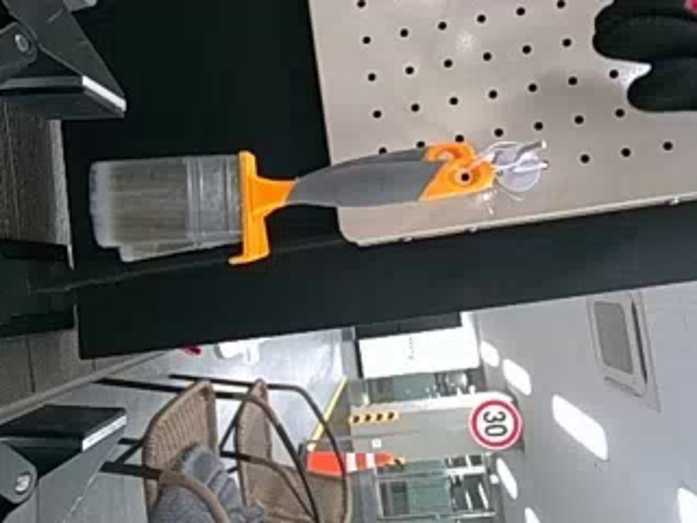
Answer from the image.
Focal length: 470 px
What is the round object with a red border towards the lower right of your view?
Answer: A 30 speed limit sign
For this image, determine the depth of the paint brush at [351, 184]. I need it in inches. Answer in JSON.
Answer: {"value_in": 10.3}
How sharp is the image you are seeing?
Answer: It is somewhat soft and low in resolution, with fine details blurred.
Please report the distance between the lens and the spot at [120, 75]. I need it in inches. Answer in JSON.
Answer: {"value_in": 16.7}
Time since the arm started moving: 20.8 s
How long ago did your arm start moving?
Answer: My arm started moving 20.8 seconds ago.
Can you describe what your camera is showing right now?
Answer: A paintbrush with an orange and grey handle hangs from a perforated board, with wicker chairs, a traffic cone and a speed limit sign in a bright indoor space behind it, all seen sideways.
